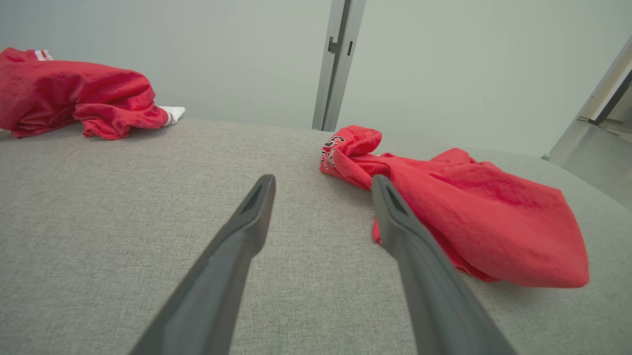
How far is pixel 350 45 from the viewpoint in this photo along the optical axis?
25.00 inches

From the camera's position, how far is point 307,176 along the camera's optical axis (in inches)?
11.91

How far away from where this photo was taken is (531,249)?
182 millimetres

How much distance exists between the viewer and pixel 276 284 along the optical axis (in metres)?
0.187

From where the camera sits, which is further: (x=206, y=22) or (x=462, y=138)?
(x=462, y=138)

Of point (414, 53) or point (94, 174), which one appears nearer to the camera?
point (94, 174)

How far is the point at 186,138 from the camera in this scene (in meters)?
0.342

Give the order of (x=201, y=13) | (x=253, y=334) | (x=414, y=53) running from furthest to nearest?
(x=414, y=53) → (x=201, y=13) → (x=253, y=334)

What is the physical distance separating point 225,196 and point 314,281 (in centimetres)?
12.6

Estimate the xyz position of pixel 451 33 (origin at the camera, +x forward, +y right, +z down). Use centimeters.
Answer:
(64.6, 37.5, -37.7)

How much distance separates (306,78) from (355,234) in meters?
0.537

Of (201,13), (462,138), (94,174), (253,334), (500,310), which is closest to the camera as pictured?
(253,334)

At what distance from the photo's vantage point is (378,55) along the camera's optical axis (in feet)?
2.155

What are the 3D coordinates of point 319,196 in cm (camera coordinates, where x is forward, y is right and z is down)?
(27.4, 0.5, 3.0)

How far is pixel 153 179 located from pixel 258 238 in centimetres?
23.3

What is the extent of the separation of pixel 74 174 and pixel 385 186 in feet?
1.056

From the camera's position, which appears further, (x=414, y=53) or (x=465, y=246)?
(x=414, y=53)

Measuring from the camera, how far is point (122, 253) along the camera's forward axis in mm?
185

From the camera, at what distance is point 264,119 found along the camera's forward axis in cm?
71.2

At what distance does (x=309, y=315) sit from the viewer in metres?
0.173

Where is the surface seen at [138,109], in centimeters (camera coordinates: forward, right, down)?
(32.6, -24.5, -8.4)

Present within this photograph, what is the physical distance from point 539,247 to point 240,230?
23.6 centimetres

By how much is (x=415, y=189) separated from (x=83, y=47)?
787 millimetres
